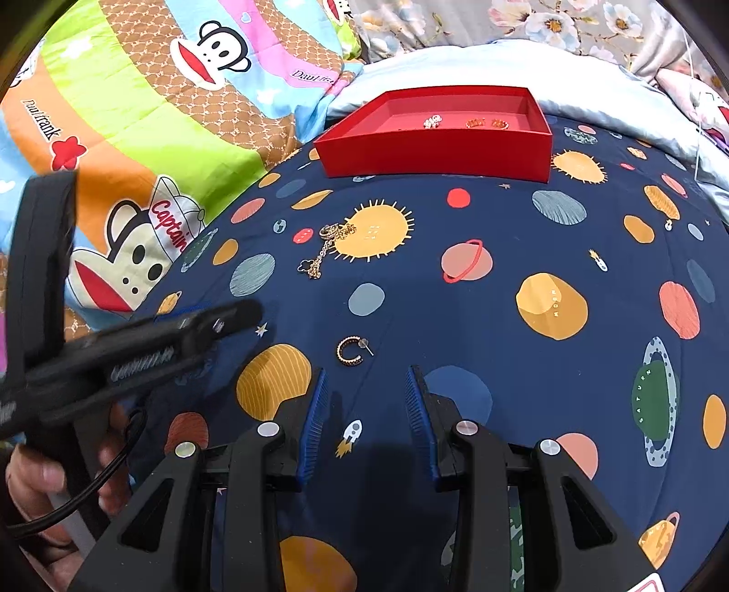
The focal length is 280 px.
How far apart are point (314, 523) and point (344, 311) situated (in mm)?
128

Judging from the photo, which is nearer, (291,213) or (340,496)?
(340,496)

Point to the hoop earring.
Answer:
(349,349)

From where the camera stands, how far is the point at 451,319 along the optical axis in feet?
0.512

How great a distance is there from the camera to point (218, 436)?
0.149 m

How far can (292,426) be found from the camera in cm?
8.2

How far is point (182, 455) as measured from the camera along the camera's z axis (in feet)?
0.198

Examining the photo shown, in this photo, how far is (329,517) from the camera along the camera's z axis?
0.108 meters

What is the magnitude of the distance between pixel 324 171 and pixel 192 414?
30.3cm

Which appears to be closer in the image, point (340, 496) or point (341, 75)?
point (340, 496)

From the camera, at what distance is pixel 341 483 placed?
11.8 cm

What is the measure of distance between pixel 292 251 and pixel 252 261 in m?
0.044

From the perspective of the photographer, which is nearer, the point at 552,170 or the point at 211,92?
the point at 552,170

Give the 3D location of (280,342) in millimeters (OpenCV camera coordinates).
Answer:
(-57, 24, 180)

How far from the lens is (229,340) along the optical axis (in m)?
0.195

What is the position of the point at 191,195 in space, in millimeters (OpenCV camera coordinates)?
(-244, -156, 317)

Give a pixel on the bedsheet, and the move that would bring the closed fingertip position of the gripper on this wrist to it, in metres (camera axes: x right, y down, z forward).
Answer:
(479, 218), offset (0.085, -0.104, 0.068)

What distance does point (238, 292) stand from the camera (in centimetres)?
22.5

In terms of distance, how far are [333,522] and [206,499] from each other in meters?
0.075
